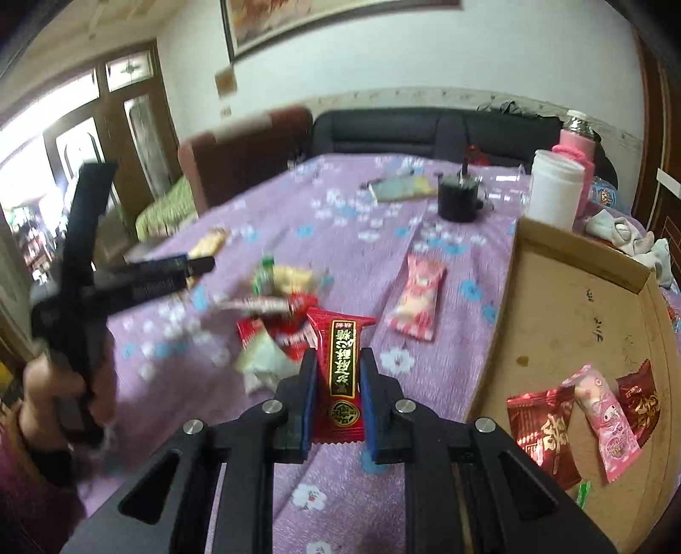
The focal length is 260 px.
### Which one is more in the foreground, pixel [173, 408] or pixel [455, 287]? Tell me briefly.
In the comparison between pixel [173, 408] and pixel [455, 287], the closer to the camera is pixel [173, 408].

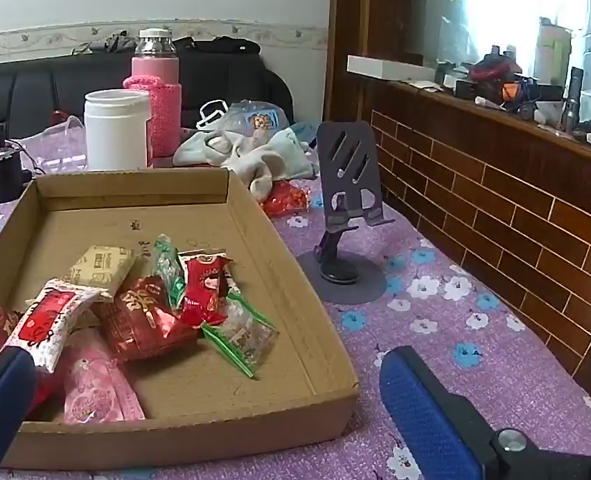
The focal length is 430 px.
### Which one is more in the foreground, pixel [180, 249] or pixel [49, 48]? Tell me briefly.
In the comparison between pixel [180, 249] and pixel [49, 48], the closer to the camera is pixel [180, 249].

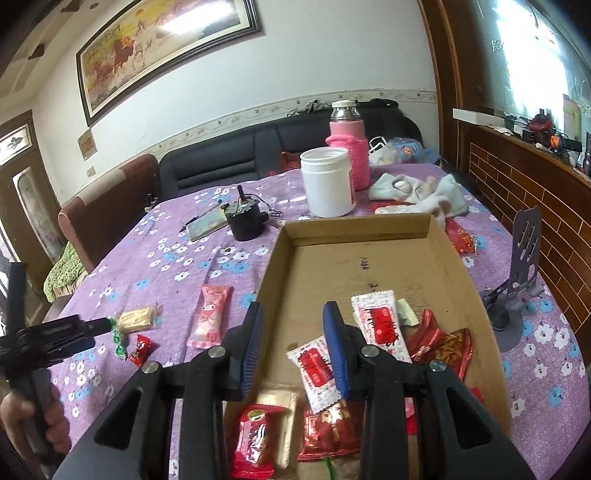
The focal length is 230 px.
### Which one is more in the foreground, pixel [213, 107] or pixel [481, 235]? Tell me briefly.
In the comparison between pixel [213, 107] and pixel [481, 235], the closer to the camera is pixel [481, 235].

